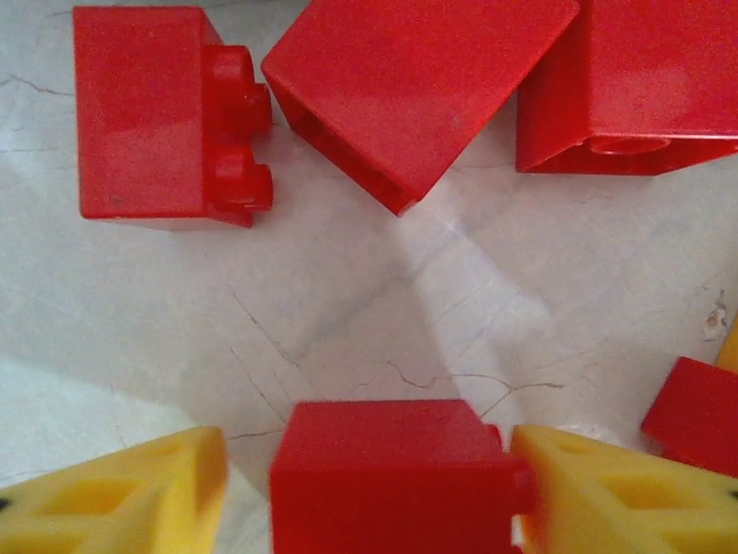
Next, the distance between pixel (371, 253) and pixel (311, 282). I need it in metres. 0.015 metres
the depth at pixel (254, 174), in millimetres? 76 millimetres
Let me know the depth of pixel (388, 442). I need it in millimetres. 77 millimetres
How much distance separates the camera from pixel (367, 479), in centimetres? 6.7 centimetres
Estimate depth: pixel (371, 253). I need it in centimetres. 9.9 centimetres
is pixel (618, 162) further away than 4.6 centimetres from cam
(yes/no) yes
